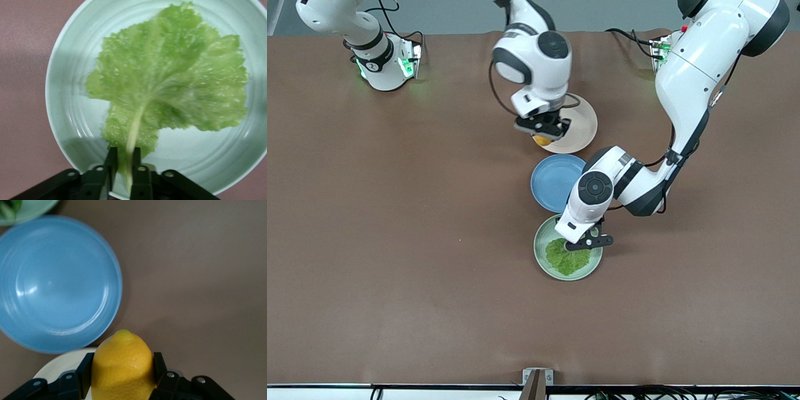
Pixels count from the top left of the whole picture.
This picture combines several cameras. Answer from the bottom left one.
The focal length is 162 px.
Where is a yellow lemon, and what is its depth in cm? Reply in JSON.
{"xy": [122, 366], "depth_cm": 12.1}
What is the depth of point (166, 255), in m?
0.256
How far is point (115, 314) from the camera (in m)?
0.238
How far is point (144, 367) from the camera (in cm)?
12.6
